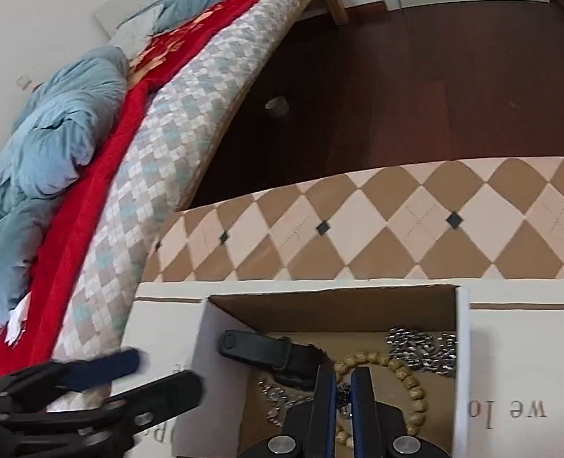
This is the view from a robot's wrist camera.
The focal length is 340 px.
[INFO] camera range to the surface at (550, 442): 13.6 centimetres
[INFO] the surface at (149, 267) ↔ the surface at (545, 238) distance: 44.6 centimetres
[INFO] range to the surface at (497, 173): 26.7 centimetres
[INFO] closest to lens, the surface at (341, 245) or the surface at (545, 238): The surface at (545, 238)
